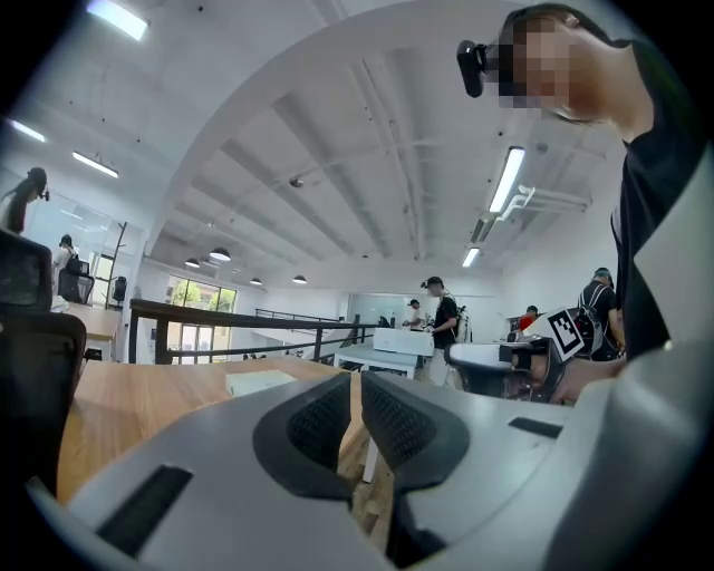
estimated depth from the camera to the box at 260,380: 0.56 meters
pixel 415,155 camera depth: 2.08 meters
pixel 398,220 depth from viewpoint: 4.21 meters
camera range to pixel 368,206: 3.86 meters
